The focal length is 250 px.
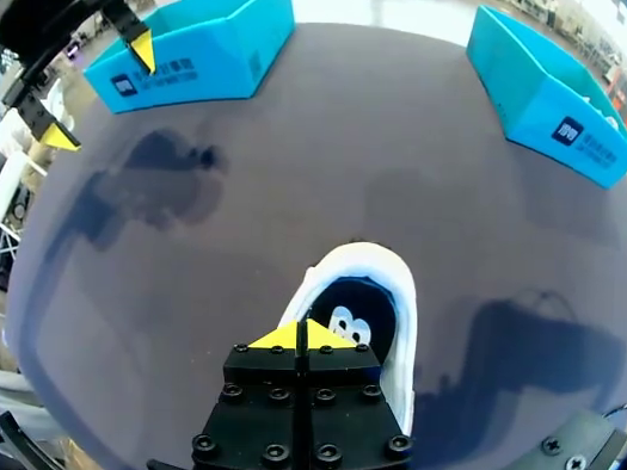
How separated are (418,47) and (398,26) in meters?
0.127

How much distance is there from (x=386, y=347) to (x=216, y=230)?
0.210 m

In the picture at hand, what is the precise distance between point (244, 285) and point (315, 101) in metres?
0.266

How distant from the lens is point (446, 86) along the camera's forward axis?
334 mm

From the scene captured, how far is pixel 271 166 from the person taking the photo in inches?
11.32

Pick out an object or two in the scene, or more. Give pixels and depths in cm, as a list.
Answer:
- sneaker [397, 295]: 12.2 cm

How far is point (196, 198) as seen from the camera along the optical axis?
279 millimetres

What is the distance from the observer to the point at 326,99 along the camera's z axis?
325mm

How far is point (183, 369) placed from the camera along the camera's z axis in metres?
0.209

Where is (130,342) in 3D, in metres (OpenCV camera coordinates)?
(-0.214, 0.130, 0.219)

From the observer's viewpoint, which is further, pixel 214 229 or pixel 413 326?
pixel 214 229

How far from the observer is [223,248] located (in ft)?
0.833

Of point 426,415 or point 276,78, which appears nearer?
point 426,415

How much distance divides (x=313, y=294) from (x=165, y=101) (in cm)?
43.9

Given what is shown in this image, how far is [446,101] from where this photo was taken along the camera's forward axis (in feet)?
1.045

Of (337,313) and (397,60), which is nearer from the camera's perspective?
(337,313)

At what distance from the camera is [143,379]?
0.203 meters

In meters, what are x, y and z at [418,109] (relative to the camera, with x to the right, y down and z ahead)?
(0.156, -0.183, 0.312)
